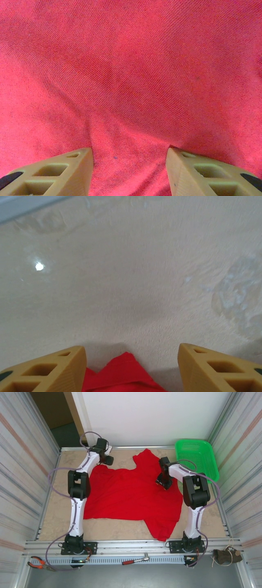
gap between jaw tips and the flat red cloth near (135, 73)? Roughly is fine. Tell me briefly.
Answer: Distance is 2 inches.
